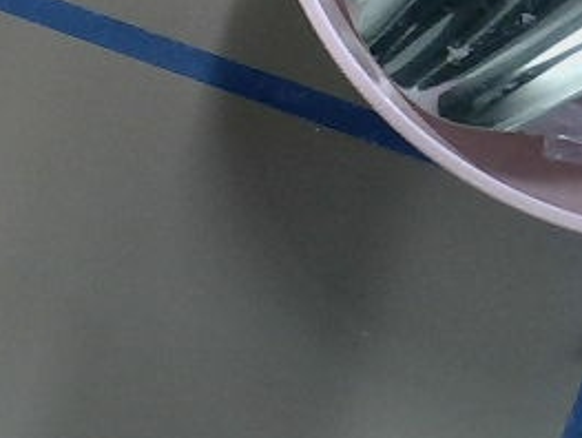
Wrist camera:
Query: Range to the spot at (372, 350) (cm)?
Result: ~32.4 cm.
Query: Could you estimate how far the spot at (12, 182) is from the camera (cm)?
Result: ~33.3 cm.
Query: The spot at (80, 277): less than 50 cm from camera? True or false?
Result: True.
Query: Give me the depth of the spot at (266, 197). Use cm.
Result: ~32.8 cm.
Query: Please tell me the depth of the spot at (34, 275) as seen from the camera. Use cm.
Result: ~33.2 cm.
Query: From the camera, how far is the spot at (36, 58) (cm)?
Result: ~33.5 cm.
